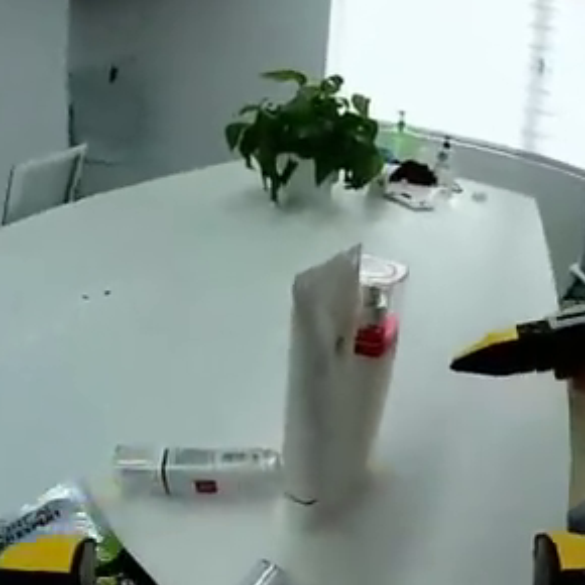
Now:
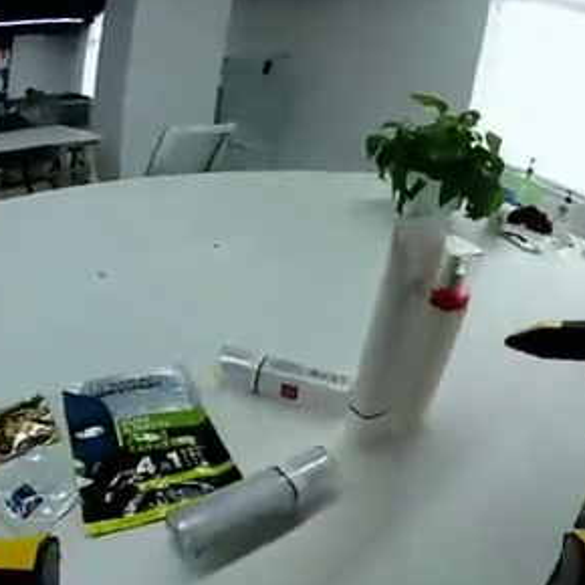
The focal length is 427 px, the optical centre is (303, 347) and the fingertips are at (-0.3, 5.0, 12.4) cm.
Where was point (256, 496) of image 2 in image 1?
out of view
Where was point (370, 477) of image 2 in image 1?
[327, 566]
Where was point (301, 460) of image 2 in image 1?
[248, 584]
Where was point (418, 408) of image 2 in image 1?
[360, 462]
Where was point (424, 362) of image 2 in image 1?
[358, 420]
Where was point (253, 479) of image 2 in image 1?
out of view
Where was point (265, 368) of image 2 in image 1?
[170, 465]
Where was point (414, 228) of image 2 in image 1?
[320, 272]
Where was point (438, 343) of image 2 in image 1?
[371, 395]
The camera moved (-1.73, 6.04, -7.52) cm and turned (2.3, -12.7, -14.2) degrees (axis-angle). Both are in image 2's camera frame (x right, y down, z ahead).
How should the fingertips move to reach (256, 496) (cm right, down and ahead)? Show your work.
Same point in image 1: out of view, so can't triangulate
Estimated depth ~ 25.5 cm
Right of the camera ~ -2.9 cm
Down from the camera ~ 9.4 cm
From the fingertips = (right, down, depth) - fingertips = (-2.9, 9.4, 25.5) - (-0.3, 5.0, 12.4) = (-2.6, 4.4, 13.1) cm
If I closed now, would that point be between the fingertips? no
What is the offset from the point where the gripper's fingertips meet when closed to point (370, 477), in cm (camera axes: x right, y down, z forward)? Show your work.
Same point in image 1: (327, 566)
Lens distortion: too large to triangulate
Estimated depth ~ 32.2 cm
Right of the camera ~ 5.2 cm
Down from the camera ~ 10.2 cm
From the fingertips = (right, down, depth) - fingertips = (5.2, 10.2, 32.2) - (-0.3, 5.0, 12.4) = (5.5, 5.2, 19.8) cm
If I closed now, would that point be between the fingertips? no
